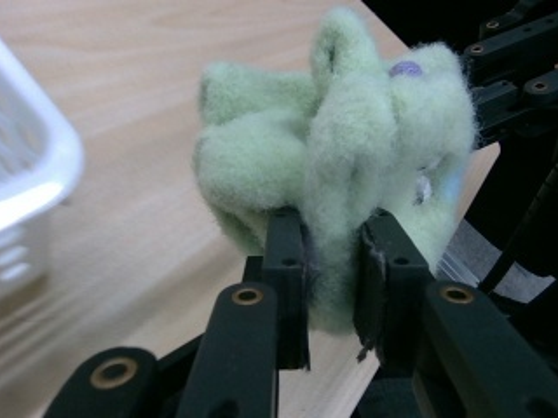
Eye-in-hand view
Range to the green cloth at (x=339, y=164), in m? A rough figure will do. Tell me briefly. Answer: Roughly 0.07 metres from the viewpoint.
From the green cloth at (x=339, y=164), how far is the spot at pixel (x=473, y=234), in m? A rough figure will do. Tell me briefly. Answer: 1.46 metres
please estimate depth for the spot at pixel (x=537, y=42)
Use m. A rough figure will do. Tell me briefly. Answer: Depth: 0.16 metres.
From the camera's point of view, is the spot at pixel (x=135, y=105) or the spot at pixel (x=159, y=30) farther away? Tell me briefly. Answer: I'd go with the spot at pixel (x=159, y=30).
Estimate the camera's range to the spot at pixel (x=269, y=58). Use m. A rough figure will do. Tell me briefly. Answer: 0.30 metres from the camera.
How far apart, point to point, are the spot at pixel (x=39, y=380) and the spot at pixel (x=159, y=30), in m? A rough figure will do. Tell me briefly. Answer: Somewhere around 0.22 metres.
